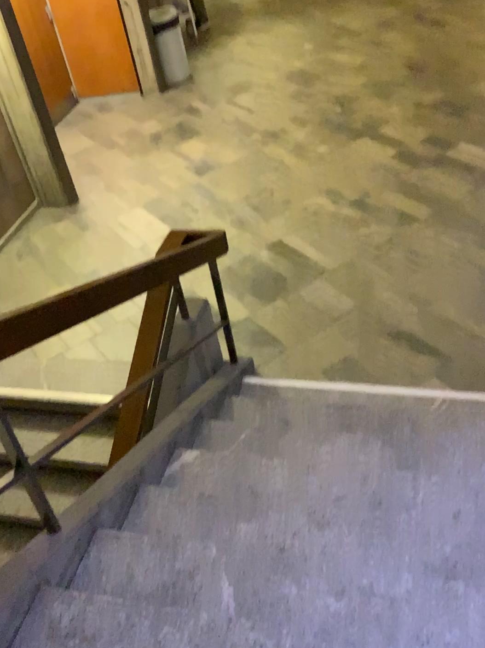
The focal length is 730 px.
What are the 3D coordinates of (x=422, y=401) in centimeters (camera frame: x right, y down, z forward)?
(88, 38, 359)

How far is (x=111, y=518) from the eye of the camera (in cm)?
268

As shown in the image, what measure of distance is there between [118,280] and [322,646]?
1452mm

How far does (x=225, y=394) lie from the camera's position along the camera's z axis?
12.5ft

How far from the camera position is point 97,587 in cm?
228

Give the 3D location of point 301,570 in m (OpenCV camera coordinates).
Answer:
(0.18, 0.77, 2.30)

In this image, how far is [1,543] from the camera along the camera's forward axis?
4.23 metres

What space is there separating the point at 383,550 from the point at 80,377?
9.01ft

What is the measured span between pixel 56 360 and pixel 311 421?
2.13m

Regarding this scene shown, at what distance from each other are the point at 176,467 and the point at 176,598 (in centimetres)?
88

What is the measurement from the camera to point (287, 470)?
296cm

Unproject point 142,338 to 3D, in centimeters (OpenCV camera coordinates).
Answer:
(-45, 7, 329)

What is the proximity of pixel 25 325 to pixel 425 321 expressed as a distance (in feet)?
9.18

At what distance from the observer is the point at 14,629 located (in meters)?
2.11

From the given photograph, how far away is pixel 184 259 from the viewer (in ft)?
10.5

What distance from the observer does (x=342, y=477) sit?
286 centimetres

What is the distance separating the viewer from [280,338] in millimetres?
4473
